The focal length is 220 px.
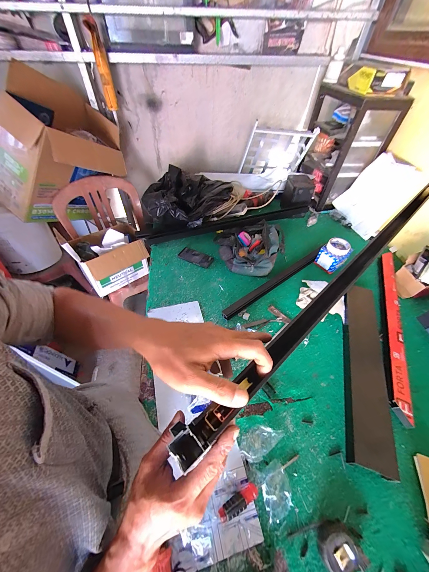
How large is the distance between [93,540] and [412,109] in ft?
5.412

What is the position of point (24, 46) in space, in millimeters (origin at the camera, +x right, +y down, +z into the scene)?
(-761, -958, 865)

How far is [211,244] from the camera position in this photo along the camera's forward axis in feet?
3.499

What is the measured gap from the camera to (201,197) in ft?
3.644

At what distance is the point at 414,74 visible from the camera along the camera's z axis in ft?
2.965

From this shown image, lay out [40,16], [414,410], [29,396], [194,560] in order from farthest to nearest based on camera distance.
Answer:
[40,16], [414,410], [194,560], [29,396]

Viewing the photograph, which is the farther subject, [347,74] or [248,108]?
[248,108]

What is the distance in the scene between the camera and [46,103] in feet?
3.322

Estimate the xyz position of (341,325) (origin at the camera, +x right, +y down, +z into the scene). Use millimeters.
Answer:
(478, 150, 815)

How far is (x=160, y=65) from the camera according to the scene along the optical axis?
99.6cm

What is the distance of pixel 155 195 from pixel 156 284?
46.8 centimetres

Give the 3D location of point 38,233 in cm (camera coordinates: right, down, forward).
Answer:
(-87.9, -26.4, 107.8)

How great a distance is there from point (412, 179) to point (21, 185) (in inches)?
69.08

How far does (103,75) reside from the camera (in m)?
0.898

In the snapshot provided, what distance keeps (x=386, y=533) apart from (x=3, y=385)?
79.3 centimetres

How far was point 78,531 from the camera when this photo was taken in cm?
23.1

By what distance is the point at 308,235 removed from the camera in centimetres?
117.1

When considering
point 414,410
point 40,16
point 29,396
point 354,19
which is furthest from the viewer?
point 354,19

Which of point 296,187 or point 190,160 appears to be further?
point 190,160

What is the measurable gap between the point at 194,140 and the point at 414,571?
174.6 cm

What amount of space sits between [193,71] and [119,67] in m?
0.346

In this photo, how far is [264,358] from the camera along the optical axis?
0.254 meters
